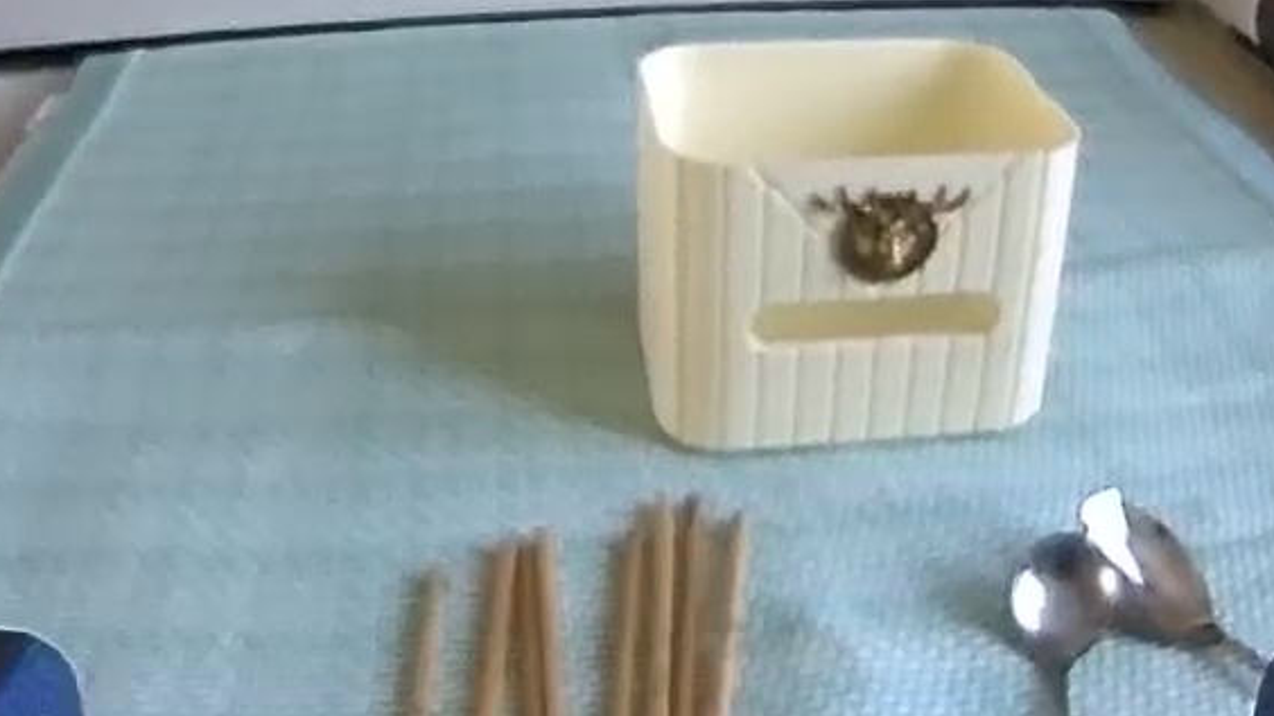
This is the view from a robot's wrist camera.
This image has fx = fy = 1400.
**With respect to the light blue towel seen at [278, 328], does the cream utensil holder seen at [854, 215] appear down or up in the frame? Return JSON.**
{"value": "up"}

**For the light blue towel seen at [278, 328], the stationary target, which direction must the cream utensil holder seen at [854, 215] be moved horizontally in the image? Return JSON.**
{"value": "left"}

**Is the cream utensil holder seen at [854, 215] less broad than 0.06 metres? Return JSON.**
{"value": false}

